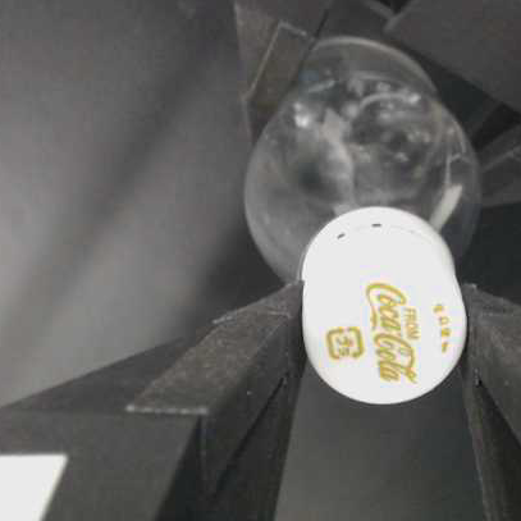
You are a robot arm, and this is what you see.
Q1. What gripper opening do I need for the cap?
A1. 1.1 in

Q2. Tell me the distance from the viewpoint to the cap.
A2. 5.6 in

